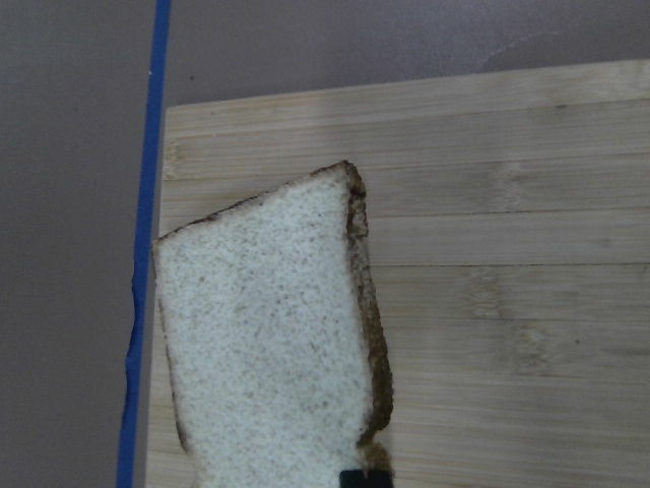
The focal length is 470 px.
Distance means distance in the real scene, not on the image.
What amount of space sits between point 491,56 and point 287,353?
172 mm

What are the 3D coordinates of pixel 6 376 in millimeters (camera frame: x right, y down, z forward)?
(-188, 79, 275)

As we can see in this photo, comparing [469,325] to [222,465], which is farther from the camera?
[469,325]

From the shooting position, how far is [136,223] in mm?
265

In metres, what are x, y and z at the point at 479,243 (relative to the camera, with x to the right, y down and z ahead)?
(0.067, 0.000, 0.206)

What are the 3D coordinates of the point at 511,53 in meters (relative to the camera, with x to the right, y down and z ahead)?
(0.089, -0.090, 0.224)

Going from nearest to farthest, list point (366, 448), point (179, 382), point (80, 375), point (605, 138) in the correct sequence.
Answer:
point (366, 448) → point (179, 382) → point (605, 138) → point (80, 375)

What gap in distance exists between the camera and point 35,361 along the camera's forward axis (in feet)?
0.888

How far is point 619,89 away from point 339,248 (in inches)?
5.51

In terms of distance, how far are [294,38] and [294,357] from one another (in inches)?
7.07

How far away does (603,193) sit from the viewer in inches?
7.60

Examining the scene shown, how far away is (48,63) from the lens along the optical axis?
297 millimetres

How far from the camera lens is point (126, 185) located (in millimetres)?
270

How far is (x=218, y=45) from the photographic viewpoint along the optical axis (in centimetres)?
26.7

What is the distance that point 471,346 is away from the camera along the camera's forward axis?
202 millimetres

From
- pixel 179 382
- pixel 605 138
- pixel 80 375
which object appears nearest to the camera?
pixel 179 382

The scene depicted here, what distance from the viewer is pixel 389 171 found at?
0.219 metres

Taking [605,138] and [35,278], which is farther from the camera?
[35,278]

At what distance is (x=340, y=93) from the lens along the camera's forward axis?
231mm

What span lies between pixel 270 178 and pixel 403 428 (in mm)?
132

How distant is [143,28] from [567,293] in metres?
0.271

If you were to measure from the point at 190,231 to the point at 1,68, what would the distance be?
23.9 centimetres
